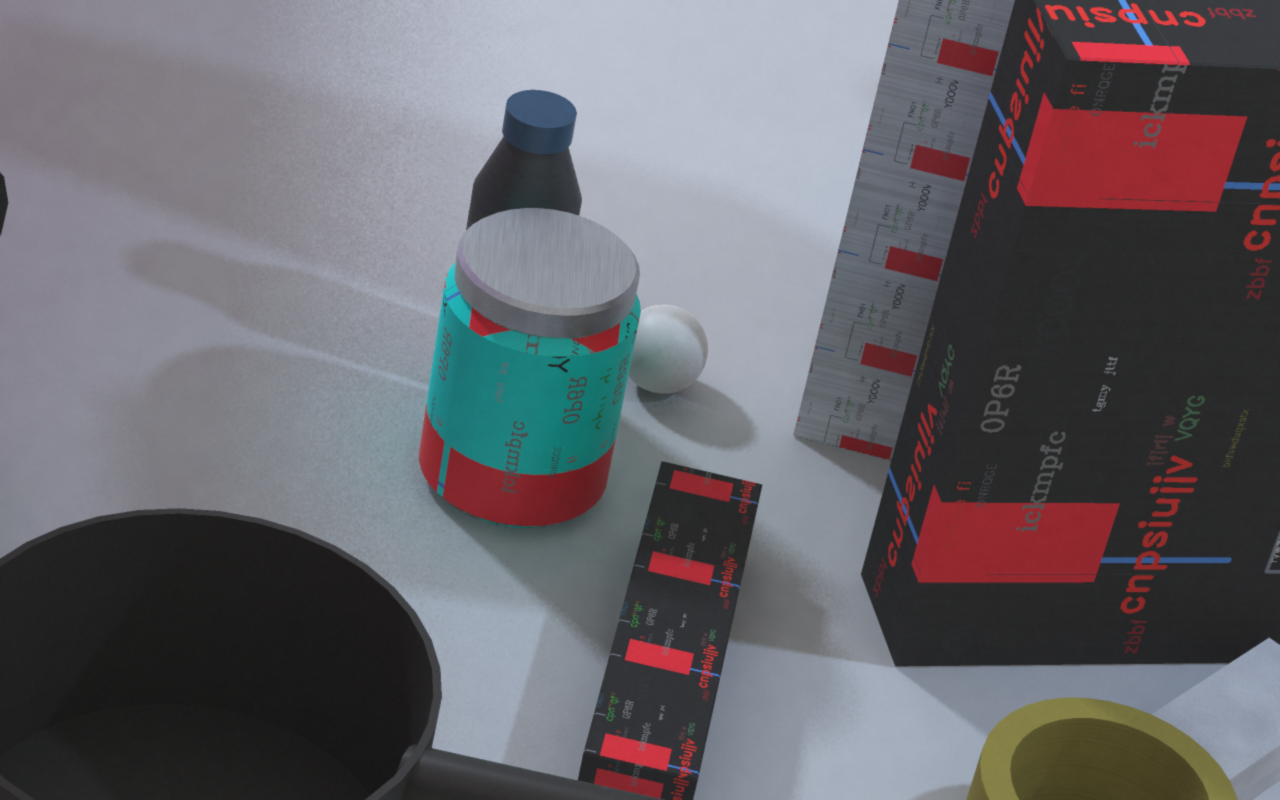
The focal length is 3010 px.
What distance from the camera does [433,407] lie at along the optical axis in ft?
4.088

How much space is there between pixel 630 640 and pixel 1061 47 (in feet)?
0.923

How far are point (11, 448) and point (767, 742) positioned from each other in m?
0.338

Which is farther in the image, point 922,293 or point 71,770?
point 922,293

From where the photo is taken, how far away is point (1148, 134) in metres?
1.083

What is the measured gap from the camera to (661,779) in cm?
110.3

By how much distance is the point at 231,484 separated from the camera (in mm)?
1251

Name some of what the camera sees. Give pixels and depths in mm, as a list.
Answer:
- jar [530, 367]: 1202 mm
- ball [668, 349]: 1324 mm

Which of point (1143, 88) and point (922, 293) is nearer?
point (1143, 88)

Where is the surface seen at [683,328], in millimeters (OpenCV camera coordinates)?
(19, -32, 1328)

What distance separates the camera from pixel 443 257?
55.48 inches

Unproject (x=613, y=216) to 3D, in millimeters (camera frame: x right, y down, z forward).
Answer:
(-13, -89, 1461)

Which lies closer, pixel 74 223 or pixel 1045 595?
pixel 1045 595

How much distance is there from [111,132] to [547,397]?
346mm

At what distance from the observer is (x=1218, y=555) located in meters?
1.222

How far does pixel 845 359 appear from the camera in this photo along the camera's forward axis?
1.312 m

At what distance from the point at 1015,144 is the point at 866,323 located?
0.686 ft

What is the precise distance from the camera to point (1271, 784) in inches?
47.40
